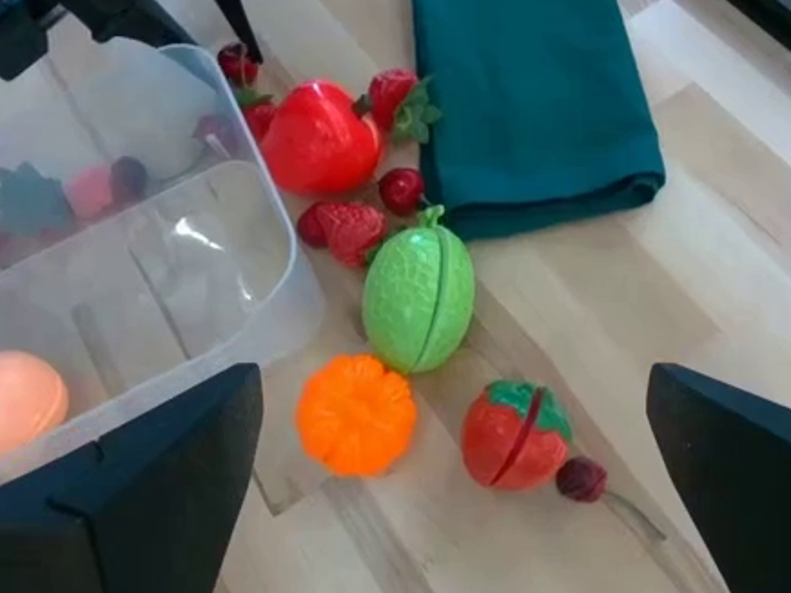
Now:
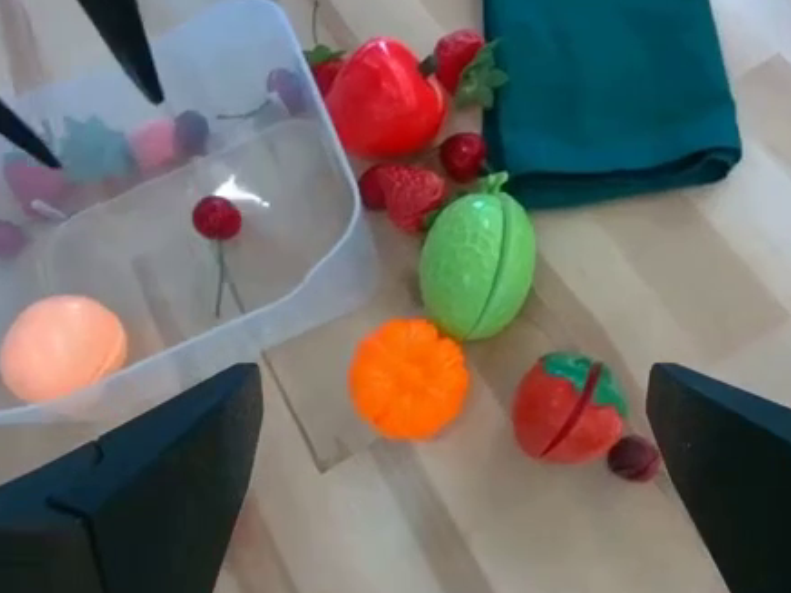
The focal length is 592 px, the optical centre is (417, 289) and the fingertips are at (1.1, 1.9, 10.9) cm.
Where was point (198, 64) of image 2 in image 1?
[130, 111]
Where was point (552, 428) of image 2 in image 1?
[499, 456]
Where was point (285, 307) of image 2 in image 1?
[231, 349]
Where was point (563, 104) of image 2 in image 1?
[496, 136]
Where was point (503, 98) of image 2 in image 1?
[438, 133]
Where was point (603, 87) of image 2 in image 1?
[533, 119]
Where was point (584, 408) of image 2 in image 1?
[528, 435]
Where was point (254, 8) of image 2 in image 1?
[183, 55]
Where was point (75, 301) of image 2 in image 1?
[10, 357]
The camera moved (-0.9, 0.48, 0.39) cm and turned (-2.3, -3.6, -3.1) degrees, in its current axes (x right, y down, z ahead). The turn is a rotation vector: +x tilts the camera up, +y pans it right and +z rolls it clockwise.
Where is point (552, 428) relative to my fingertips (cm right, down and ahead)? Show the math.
In image 1: (499, 456)
Lens distortion: small
Corrected for the turn = (499, 456) rotated by (2.3, 3.6, 3.1) degrees = (528, 437)
Disparity in x = 528 − 552 = -24 px
Pixels from centre = 528 − 417 = 111 px
Depth = (focal length × move right − pixels from centre × move ahead) / disparity = (592 × (-0.9) − 111 × 0.39) / (-24) = (-532.8 − 43.29) / (-24) = -576.09 / (-24) = 24.0 cm
Right of the camera = (x − centre x) × depth / focal length = (552 − 417) × 24.0 / 592 = 5.5 cm
Down from the camera = (y − centre y) × depth / focal length = (428 − 289) × 24.0 / 592 = 5.6 cm
From the fingertips = (right, down, depth) − fingertips = (5.5, 5.6, 24.0) − (1.1, 1.9, 10.9) = (4.4, 3.7, 13.1) cm
If I closed now, would that point be between the fingertips? no
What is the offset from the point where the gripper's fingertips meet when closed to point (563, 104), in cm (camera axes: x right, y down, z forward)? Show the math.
In image 1: (496, 136)
Lens distortion: small
Corrected for the turn = (496, 136) rotated by (2.3, 3.6, 3.1) degrees = (544, 114)
Disparity in x = 544 − 563 = -19 px
Pixels from centre = 544 − 417 = 127 px
Depth = (focal length × move right − pixels from centre × move ahead) / disparity = (592 × (-0.9) − 127 × 0.39) / (-19) = (-532.8 − 49.53) / (-19) = -582.33 / (-19) = 30.6 cm
Right of the camera = (x − centre x) × depth / focal length = (563 − 417) × 30.6 / 592 = 7.5 cm
Down from the camera = (y − centre y) × depth / focal length = (104 − 289) × 30.6 / 592 = -9.6 cm
From the fingertips = (right, down, depth) − fingertips = (7.5, -9.6, 30.6) − (1.1, 1.9, 10.9) = (6.4, -11.5, 19.7) cm
If I closed now, would that point be between the fingertips? no
